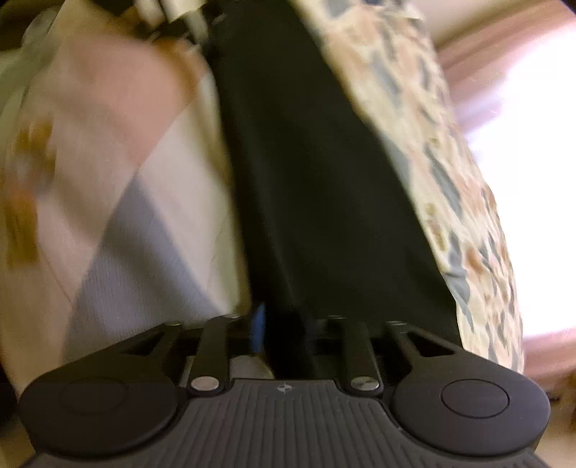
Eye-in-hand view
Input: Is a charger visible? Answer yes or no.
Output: No.
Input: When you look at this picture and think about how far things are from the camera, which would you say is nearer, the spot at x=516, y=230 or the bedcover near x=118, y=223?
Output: The bedcover near x=118, y=223.
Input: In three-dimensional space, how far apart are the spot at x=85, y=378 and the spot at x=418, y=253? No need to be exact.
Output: 11 in.
